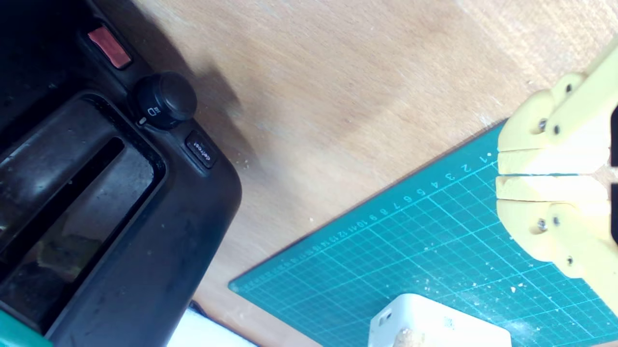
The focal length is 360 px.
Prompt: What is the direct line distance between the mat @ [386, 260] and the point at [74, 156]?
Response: ~321 mm

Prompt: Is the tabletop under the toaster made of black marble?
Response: No, it looks like light wood.

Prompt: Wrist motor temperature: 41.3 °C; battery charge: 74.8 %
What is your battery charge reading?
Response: My battery charge reads 74.8 %.

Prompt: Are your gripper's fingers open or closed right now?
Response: Closed, or very nearly.

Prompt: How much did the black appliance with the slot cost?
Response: I can't tell from the photo.

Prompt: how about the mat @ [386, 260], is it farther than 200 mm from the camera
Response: yep

